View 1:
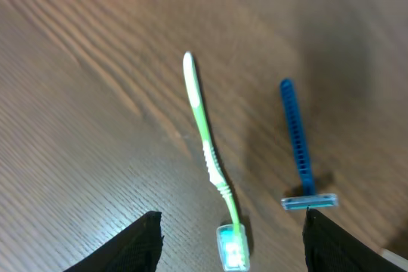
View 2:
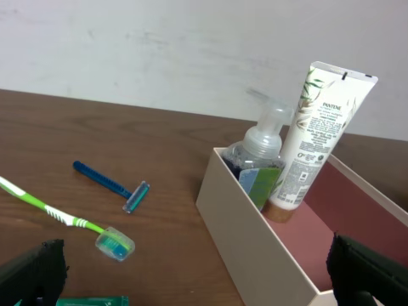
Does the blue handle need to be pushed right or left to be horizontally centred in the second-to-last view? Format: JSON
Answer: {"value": "left"}
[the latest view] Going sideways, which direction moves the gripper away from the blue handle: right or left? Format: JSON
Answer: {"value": "right"}
